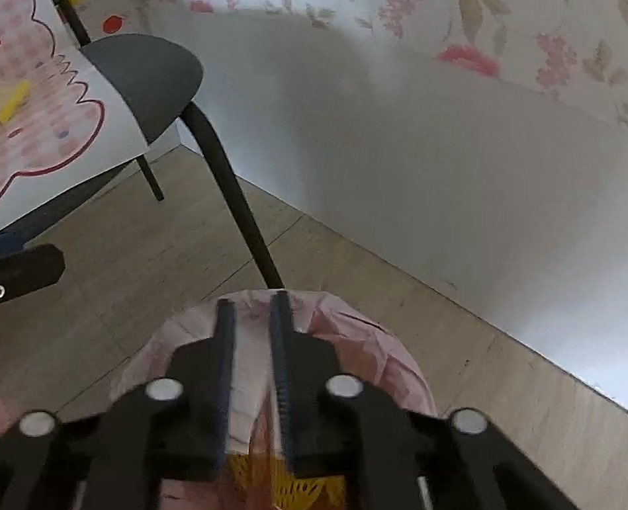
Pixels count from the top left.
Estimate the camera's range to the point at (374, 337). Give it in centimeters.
About 34.4 cm
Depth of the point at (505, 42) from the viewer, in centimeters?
About 34.4 cm
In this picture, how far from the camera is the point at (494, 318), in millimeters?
About 630 mm
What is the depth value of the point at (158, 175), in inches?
About 38.3 in
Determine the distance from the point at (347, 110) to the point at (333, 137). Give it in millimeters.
About 68 mm
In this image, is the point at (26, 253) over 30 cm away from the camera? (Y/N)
N
